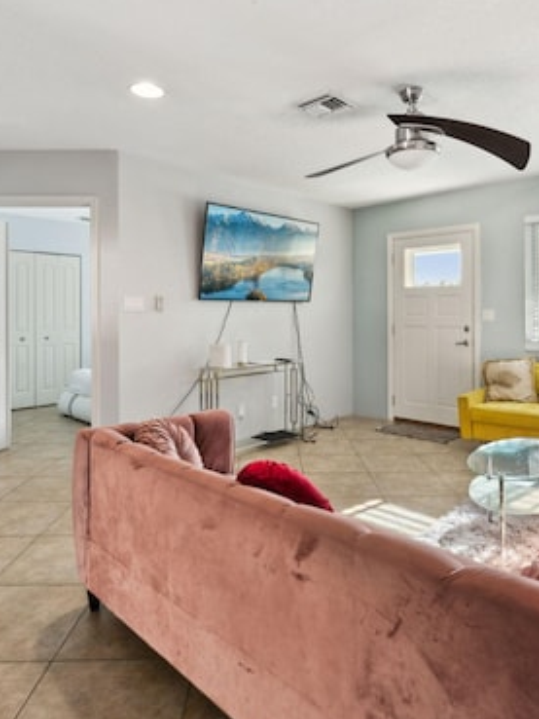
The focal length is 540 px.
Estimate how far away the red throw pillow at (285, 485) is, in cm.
150.7
